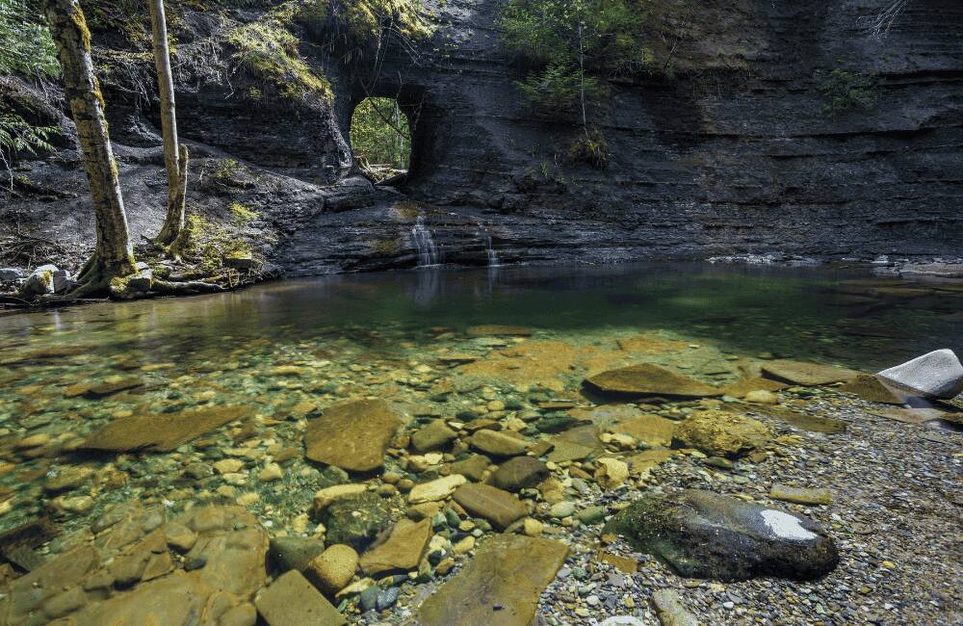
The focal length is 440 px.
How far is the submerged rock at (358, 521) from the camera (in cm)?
211.9
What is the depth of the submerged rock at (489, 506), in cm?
220.9
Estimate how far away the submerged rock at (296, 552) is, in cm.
189.6
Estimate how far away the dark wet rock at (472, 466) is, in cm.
254.7
